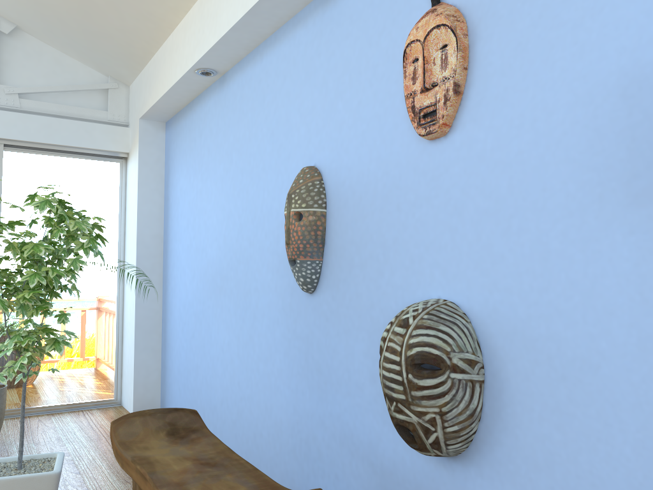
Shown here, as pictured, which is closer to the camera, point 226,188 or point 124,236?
point 226,188

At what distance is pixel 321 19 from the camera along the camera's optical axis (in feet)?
7.81

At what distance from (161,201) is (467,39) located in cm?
317

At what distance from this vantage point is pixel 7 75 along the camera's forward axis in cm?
417

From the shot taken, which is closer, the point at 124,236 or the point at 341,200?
the point at 341,200

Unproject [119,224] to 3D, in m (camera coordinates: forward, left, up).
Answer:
(4.55, 1.67, 0.16)

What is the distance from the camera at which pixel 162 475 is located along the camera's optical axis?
1634 millimetres

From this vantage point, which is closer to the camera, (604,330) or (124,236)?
(604,330)

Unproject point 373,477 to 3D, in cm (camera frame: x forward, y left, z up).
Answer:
(197, -16, -81)

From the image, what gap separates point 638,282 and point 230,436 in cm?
241

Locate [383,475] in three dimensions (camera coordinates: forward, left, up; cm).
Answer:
(192, -19, -78)

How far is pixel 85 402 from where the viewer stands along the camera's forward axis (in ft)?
14.3

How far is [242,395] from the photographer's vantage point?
2.95 metres

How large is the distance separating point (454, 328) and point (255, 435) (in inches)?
62.6

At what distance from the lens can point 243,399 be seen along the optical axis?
116 inches

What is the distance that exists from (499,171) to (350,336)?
88 cm

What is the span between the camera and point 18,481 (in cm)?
219

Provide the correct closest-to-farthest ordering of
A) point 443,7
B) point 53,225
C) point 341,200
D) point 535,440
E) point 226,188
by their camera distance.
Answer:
point 535,440
point 443,7
point 341,200
point 53,225
point 226,188

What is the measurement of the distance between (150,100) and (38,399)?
7.72ft

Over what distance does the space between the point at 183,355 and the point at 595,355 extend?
9.92 feet

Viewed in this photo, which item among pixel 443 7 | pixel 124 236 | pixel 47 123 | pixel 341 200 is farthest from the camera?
pixel 124 236

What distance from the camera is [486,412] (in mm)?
1545

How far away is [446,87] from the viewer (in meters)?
1.67
